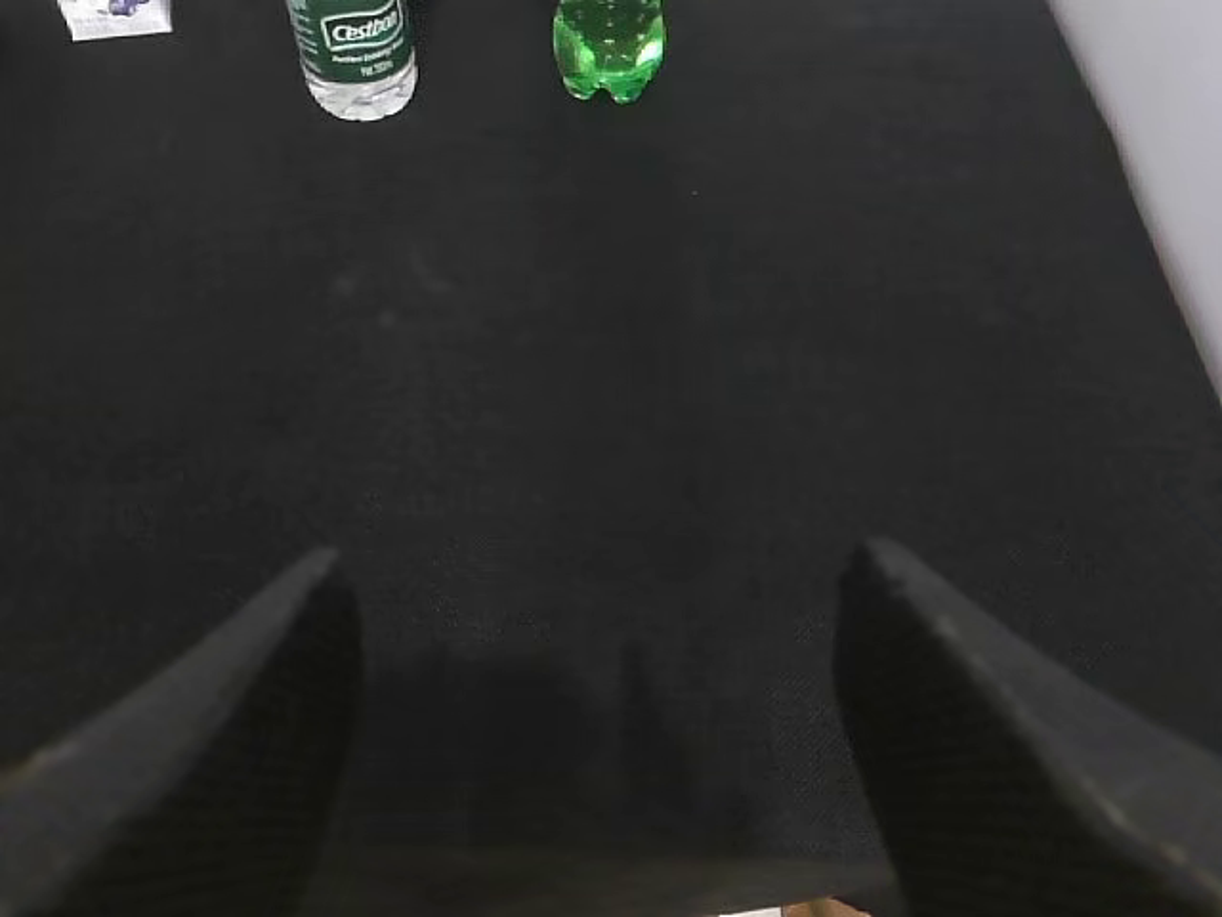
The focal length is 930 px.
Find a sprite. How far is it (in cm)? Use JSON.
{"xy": [608, 44], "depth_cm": 46.0}
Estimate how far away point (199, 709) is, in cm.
8.3
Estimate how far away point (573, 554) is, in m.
0.356
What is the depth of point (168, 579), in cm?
33.9
